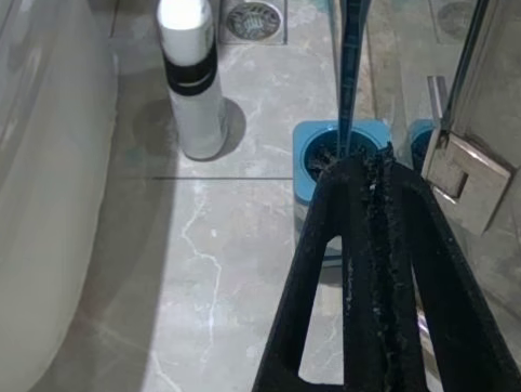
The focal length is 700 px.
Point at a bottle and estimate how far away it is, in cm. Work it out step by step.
Position in the image: (185, 10)
Edges: (164, 62), (217, 54)
Apparent span = sqrt((217 - 164)^2 + (62 - 54)^2) = 54 px
Physical span ≈ 5.3 cm
Distance from the camera = focal length * physical span / apparent span = 700 * 5.3 / 54 = 68.7 cm
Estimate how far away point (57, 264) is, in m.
0.70
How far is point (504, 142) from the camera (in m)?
0.45
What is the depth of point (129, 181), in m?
0.82
